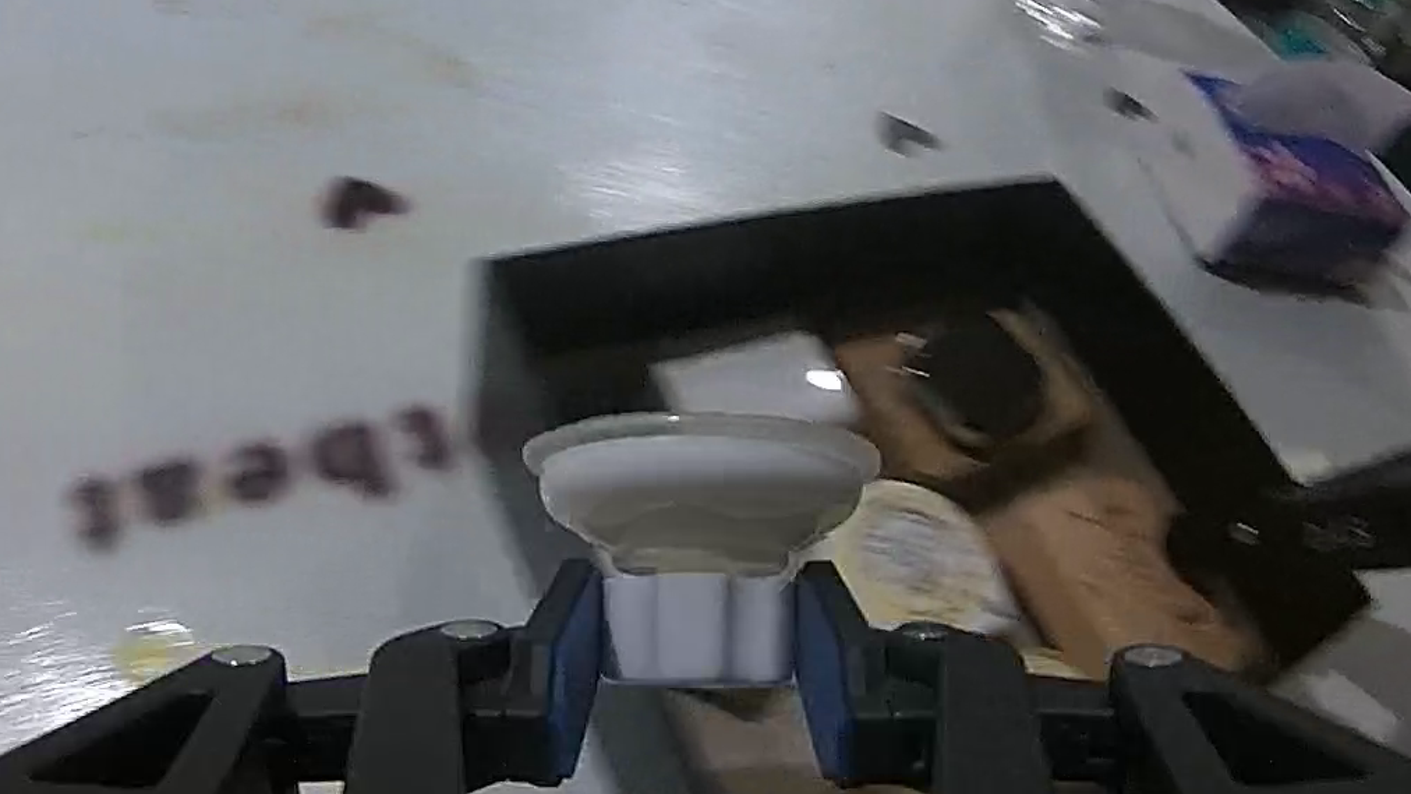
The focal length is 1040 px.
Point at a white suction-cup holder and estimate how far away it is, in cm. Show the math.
Pixel: (697, 519)
Edge pixels: (701, 413), (701, 684)
Size in pixels = 684 − 413 = 271 px
Real size ≈ 3.7 cm
Distance = focal length × real size / size in pixels = 1040 × 3.7 / 271 = 14.2 cm
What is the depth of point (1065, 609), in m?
0.274
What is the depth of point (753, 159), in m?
0.409
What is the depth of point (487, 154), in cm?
37.9
